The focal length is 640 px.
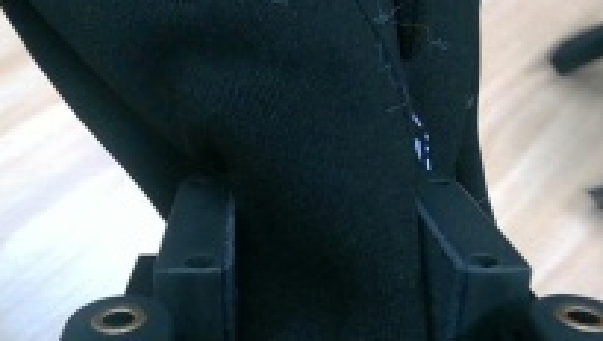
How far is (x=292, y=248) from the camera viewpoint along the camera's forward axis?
98mm

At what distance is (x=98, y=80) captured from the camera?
0.117 metres

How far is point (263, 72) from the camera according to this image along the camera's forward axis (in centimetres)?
10.0

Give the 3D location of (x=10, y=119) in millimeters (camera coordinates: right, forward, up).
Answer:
(-163, 353, 29)

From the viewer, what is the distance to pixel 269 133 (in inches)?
3.86

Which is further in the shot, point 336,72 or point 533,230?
point 533,230

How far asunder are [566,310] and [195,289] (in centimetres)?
4.6

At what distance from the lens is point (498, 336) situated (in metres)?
0.083

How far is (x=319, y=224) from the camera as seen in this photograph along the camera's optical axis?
0.315 ft

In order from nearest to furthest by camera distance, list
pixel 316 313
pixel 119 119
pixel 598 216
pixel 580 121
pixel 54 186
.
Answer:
pixel 316 313, pixel 119 119, pixel 54 186, pixel 598 216, pixel 580 121

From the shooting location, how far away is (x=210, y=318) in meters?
0.080

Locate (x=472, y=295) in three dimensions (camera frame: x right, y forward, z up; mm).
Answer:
(22, 83, -16)

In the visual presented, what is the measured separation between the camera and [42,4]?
0.113 m

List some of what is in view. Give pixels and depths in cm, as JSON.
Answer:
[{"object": "black glove", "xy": [295, 101], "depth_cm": 9.9}]

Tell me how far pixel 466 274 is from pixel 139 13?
2.62 inches

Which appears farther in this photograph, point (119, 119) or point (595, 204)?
point (595, 204)

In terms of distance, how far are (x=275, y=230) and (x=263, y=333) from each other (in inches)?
0.63

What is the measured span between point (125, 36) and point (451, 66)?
6.0cm
